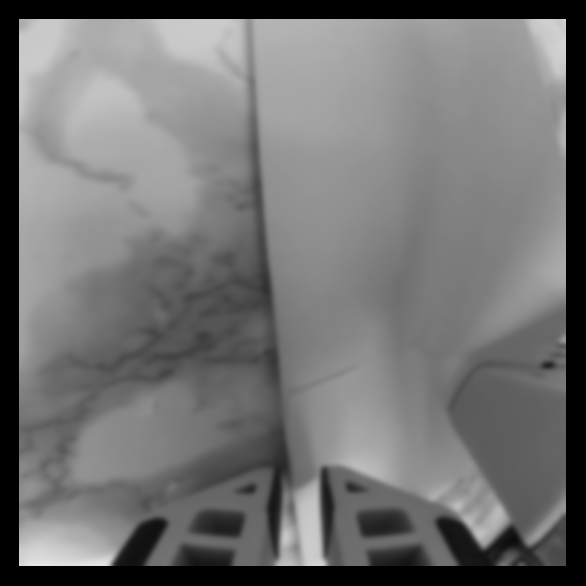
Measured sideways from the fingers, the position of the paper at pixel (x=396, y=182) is 3.0 cm to the right.
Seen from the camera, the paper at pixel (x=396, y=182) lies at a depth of 8.3 cm.
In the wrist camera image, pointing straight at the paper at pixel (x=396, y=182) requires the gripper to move up.
